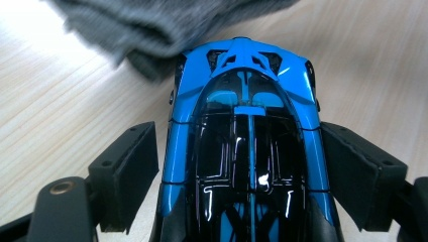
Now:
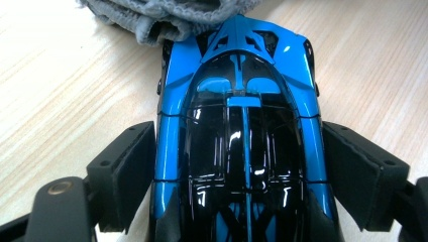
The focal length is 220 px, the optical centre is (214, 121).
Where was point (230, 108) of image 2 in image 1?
moved
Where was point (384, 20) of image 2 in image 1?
[328, 103]
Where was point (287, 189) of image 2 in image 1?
moved
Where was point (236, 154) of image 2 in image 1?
moved
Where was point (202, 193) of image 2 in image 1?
moved
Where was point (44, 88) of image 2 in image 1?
[72, 166]
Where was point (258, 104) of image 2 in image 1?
moved
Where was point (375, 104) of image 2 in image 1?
hidden
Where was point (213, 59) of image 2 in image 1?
moved
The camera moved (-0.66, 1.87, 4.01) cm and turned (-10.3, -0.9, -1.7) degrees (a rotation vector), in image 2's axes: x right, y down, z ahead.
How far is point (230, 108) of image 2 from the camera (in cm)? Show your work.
In image 1: it moved, so can't triangulate
Estimated depth ≈ 7.7 cm
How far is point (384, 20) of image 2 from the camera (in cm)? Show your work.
In image 1: (328, 103)
Lens distortion: small
Without the rotation = (328, 103) rotated by (10.3, 0.9, 1.7) degrees = (337, 65)
Disparity in x = 337 − 384 = -47 px
Pixels from centre = 337 − 214 = 123 px
Depth = (focal length × move right − pixels from centre × move ahead) ÷ disparity = (220 × (-0.66) − 123 × 4.01) ÷ (-47) = (-145.2 − 493.23) ÷ (-47) = -638.43 ÷ (-47) = 13.6 cm
